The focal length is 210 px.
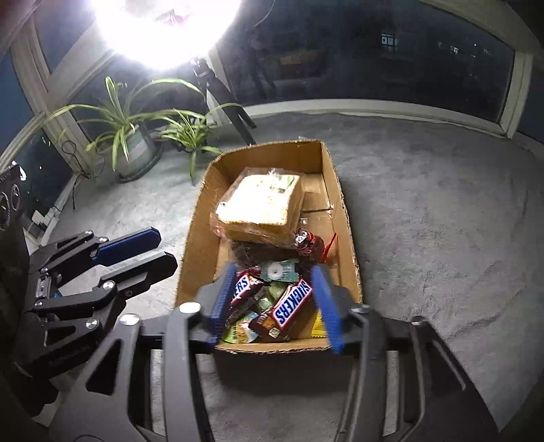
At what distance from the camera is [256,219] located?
21.6cm

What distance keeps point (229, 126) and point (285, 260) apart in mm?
388

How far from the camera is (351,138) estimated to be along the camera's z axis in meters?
0.368

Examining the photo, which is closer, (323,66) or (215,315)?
(215,315)

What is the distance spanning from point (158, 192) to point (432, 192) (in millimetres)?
508

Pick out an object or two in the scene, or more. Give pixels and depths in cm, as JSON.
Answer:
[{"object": "potted plant", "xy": [136, 150], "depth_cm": 40.4}, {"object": "grey carpeted floor", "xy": [425, 221], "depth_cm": 23.9}, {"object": "shallow open cardboard box", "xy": [340, 205], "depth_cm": 22.1}, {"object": "dark tripod leg", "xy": [234, 115], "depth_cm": 34.8}]

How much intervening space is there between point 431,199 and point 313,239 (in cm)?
21.1

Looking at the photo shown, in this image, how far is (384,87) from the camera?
0.380 metres

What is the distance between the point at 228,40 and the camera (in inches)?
13.45

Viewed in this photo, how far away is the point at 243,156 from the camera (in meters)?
0.307

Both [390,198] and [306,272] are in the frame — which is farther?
[390,198]

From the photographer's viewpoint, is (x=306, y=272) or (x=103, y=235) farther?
(x=103, y=235)

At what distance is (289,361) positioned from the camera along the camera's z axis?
0.180 m

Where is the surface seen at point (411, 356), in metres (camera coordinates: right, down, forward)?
(0.052, 0.053, 0.052)

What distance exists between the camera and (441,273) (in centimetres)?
19.2

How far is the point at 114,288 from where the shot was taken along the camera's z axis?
0.283ft

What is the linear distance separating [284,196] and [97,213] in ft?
1.671

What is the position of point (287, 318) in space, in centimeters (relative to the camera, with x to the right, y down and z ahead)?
(1.4, 9.9, 18.2)
